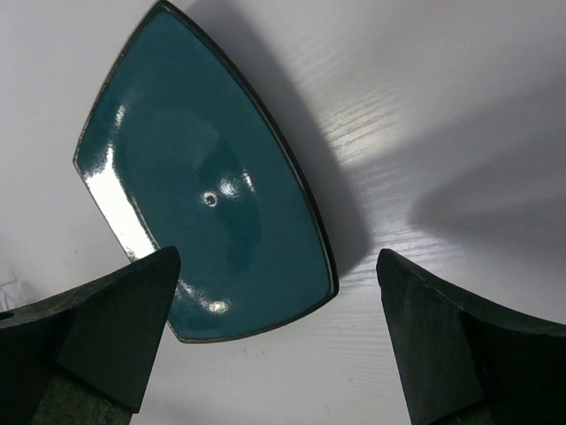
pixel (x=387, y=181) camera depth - 149 mm
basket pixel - Not in frame
